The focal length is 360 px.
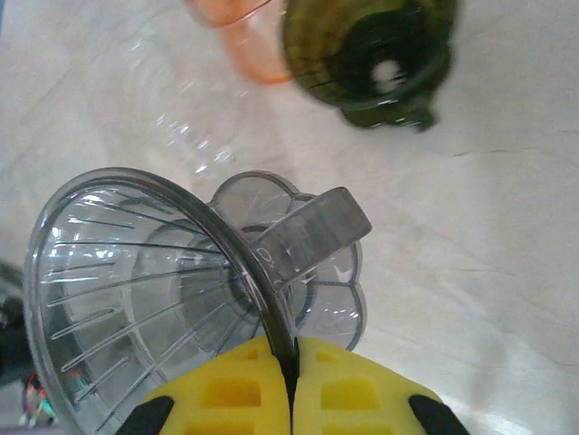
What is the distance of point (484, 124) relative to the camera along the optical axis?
0.256 m

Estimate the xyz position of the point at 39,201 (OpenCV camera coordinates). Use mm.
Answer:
(-338, -22, 482)

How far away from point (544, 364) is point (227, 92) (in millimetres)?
334

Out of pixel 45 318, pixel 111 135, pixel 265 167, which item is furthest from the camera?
pixel 111 135

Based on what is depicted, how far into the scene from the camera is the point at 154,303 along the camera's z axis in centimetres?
15.2

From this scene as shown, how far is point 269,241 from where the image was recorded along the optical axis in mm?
91

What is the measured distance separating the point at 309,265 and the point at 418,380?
8.97 inches

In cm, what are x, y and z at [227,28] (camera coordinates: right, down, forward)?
(-6.1, -18.6, 35.5)

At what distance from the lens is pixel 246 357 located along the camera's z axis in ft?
0.256

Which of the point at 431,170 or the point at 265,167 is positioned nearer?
the point at 431,170

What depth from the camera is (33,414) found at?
0.455 m

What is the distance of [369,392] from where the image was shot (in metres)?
0.068

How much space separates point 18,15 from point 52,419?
55.9 cm

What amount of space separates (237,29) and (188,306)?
0.966 feet

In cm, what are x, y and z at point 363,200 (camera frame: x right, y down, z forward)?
(5.9, -1.4, 29.2)

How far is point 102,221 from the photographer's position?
0.439 ft

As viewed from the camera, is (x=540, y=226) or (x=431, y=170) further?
(x=431, y=170)

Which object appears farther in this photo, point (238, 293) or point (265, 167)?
point (265, 167)

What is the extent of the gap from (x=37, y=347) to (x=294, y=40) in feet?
0.712

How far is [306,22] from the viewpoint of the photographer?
0.240 meters

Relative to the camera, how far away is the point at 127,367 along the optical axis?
0.482 ft

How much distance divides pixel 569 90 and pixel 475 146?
2.45 inches

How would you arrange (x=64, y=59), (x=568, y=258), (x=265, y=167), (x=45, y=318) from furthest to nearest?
(x=64, y=59) → (x=265, y=167) → (x=568, y=258) → (x=45, y=318)
